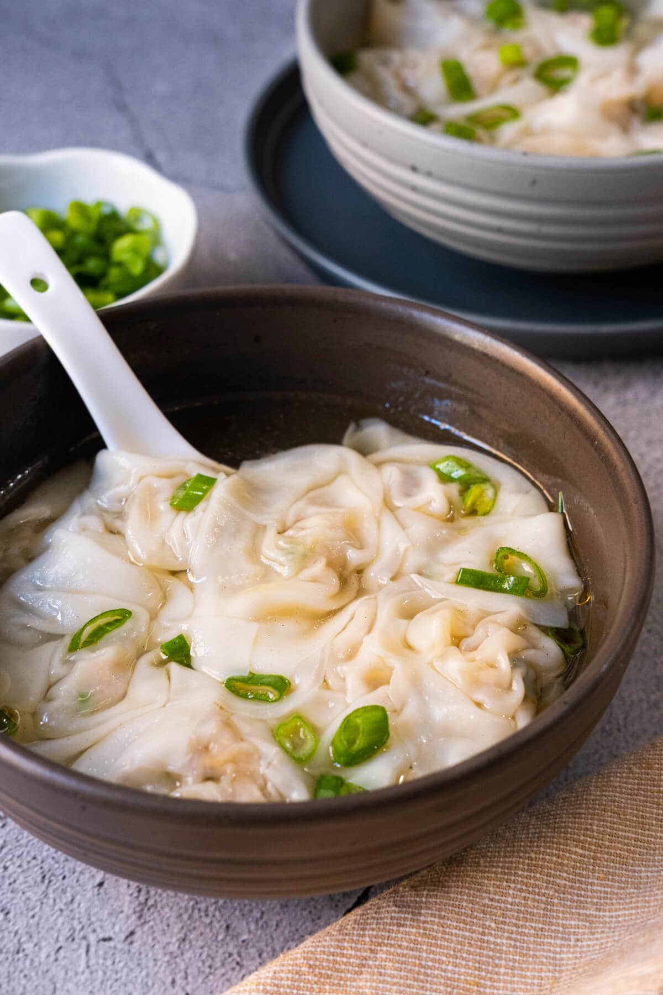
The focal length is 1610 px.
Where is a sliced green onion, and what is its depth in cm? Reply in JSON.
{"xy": [492, 581], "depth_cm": 37.8}
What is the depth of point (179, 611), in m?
0.375
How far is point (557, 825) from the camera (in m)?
0.363
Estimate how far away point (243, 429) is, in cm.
43.3
